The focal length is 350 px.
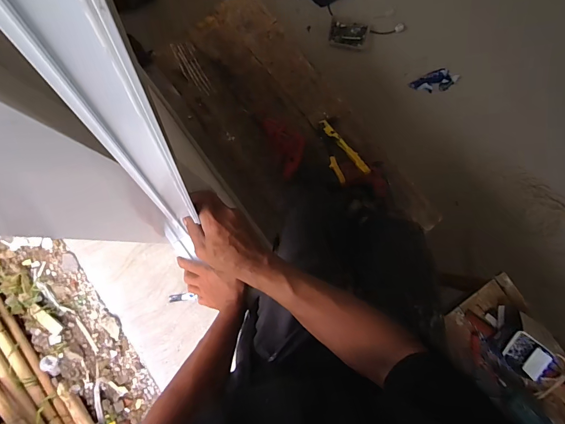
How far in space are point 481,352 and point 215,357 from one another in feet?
3.228

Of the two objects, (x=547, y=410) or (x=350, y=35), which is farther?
(x=350, y=35)

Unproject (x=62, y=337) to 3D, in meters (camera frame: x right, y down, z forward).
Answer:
(-1.207, 0.686, 1.916)

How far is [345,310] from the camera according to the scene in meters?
0.447

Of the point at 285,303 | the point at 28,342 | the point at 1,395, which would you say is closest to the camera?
the point at 285,303

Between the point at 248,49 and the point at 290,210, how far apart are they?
59.4 centimetres

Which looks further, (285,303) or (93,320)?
(93,320)

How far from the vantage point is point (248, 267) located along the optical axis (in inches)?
18.70

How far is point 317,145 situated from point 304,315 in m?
0.774

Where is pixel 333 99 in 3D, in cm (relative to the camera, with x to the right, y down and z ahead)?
(18.0, -39.6, 123.1)

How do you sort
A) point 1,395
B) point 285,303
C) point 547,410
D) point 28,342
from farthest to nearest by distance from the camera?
1. point 28,342
2. point 1,395
3. point 547,410
4. point 285,303

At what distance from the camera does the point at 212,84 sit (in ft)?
4.025

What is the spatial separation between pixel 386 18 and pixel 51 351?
2593mm

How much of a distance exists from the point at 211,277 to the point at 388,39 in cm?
181.0

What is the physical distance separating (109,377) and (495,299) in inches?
75.55

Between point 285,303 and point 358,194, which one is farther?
point 358,194

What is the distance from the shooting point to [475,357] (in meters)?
1.123

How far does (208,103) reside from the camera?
123.6 cm

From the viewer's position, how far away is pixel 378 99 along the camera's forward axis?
211.6 cm

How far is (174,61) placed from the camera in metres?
1.241

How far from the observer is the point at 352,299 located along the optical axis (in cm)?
46.1

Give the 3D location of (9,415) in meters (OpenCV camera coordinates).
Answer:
(-1.306, 0.973, 1.669)

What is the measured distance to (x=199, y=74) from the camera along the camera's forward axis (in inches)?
48.40
